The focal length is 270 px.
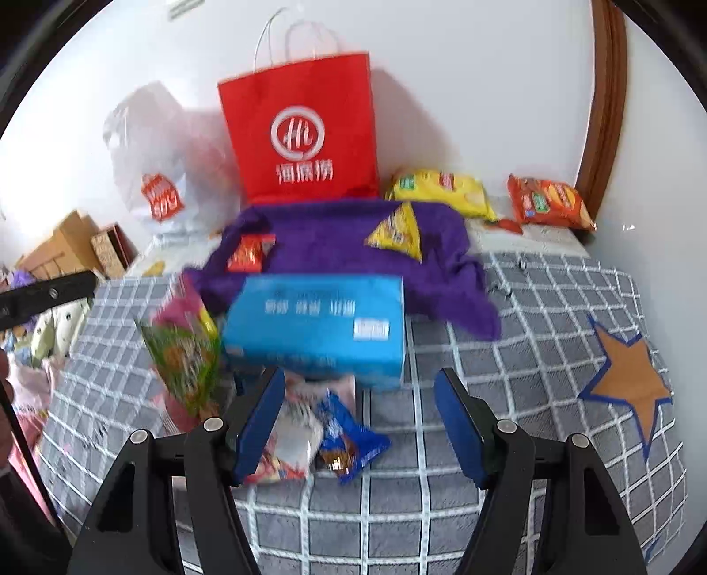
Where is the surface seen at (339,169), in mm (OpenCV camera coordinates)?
(-30, -200, 379)

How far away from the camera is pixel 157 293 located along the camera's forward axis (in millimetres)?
334

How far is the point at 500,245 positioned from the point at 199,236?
1.731ft

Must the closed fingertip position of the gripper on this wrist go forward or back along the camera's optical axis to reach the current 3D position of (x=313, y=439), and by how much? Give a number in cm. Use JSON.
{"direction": "forward", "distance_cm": 4.5}

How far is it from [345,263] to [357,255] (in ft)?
0.071

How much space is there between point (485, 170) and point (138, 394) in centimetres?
66.6

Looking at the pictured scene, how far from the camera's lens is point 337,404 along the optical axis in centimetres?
19.1

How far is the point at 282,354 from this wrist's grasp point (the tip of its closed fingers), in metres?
0.093

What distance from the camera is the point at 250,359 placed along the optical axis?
0.685 ft

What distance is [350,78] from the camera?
268mm

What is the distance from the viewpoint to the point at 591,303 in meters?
0.266

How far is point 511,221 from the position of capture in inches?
16.38

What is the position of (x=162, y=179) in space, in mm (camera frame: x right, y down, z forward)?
(-335, -208, 341)

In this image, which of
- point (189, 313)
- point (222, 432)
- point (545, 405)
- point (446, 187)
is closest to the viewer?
point (222, 432)

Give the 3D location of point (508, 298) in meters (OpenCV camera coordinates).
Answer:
(0.173, -0.003, 0.282)

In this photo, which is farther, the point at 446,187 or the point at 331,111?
the point at 446,187

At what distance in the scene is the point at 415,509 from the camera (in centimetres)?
14.8

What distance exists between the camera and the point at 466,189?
1.377 ft

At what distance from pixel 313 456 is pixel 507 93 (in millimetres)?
594

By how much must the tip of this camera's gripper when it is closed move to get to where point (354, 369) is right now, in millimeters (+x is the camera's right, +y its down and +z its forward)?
(-5, 15, 72)

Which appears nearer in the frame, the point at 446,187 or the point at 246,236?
the point at 246,236

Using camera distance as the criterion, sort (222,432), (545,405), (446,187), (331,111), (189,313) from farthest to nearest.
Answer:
(446,187) → (331,111) → (189,313) → (545,405) → (222,432)

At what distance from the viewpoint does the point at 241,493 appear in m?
0.157

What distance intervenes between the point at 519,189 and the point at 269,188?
0.454 meters

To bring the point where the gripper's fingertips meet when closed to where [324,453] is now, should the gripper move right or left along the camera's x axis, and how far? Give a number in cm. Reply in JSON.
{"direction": "left", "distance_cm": 2.6}

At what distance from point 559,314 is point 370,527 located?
295mm
